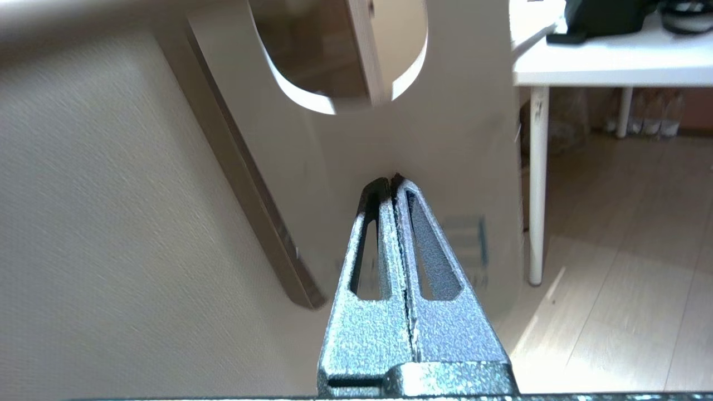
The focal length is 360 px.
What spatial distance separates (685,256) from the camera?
3.830ft

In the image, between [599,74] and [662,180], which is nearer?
[599,74]

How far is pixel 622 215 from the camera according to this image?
1.343 meters

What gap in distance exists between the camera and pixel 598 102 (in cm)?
179.9

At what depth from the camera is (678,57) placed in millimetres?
676

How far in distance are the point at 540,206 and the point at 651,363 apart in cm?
49.0

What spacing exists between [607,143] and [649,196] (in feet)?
1.304

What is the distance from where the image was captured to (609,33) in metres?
0.828

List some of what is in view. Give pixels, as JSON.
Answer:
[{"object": "sign", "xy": [462, 140]}]

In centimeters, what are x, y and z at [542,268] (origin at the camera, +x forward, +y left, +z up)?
(123.5, -62.6, -22.0)

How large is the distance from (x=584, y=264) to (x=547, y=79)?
0.727 meters

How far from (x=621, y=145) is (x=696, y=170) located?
291 mm

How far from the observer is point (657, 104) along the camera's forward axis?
1.715 meters

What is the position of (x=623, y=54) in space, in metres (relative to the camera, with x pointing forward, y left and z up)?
(0.742, -0.543, 0.305)

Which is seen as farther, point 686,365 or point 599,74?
point 686,365

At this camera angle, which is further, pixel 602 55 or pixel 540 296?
pixel 540 296

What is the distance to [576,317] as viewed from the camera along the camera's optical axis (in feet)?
3.517

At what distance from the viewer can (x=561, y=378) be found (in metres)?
0.956
